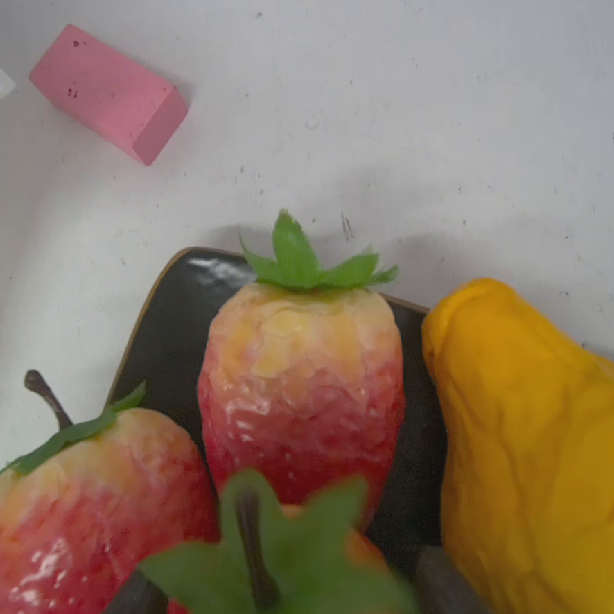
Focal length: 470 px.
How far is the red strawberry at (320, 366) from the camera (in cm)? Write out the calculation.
Real size: about 4.6 cm
Edges: (209, 339), (402, 386)
Size in pixels = sqrt((402 - 209)^2 + (386 - 339)^2) = 199 px
Distance from the camera = focal length * real size / size in pixels = 470 * 4.6 / 199 = 10.9 cm
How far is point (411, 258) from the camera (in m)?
0.17
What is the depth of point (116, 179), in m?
0.20
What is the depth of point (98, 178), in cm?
19.7
